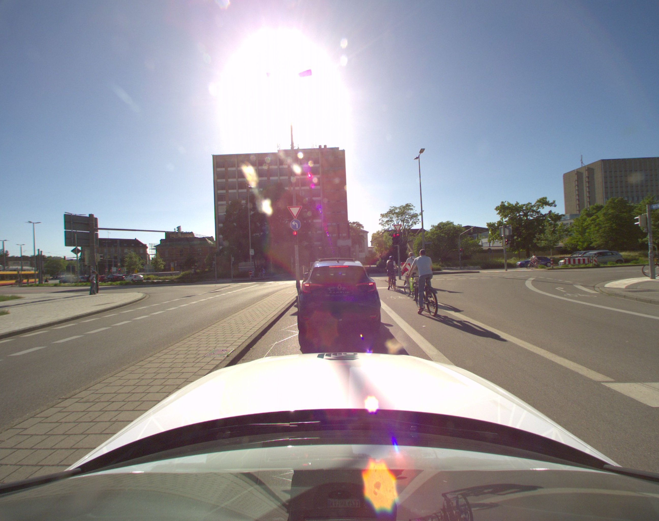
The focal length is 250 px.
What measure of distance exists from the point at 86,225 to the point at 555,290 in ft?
99.8

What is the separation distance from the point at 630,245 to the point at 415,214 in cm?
3992

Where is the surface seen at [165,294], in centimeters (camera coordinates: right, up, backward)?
(-1097, -227, -1601)

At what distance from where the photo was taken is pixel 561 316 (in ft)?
20.6

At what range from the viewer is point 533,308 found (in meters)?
7.39

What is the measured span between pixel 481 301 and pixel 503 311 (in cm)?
174

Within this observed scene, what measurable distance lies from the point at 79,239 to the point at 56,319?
15396 millimetres

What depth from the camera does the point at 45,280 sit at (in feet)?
183

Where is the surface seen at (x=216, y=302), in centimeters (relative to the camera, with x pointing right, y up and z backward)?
(-487, -178, -1023)

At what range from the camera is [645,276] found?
12.4 m

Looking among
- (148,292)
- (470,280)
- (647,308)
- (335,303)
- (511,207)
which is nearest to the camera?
(335,303)

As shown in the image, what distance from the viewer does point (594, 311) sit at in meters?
6.81

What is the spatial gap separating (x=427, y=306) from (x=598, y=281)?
11.5 m

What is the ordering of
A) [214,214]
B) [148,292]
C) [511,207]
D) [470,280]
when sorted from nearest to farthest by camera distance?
[470,280]
[148,292]
[511,207]
[214,214]

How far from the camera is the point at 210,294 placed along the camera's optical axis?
14.1 m

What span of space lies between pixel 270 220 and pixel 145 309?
44127 mm

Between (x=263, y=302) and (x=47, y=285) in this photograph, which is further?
(x=47, y=285)

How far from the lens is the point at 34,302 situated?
1526 centimetres

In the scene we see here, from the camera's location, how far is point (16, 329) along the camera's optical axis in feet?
22.3

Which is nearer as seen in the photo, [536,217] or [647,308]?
[647,308]

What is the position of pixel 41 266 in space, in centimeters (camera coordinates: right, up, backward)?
(-6363, -159, -5363)

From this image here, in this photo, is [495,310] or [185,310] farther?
[185,310]

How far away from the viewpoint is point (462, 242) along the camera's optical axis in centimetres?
4517
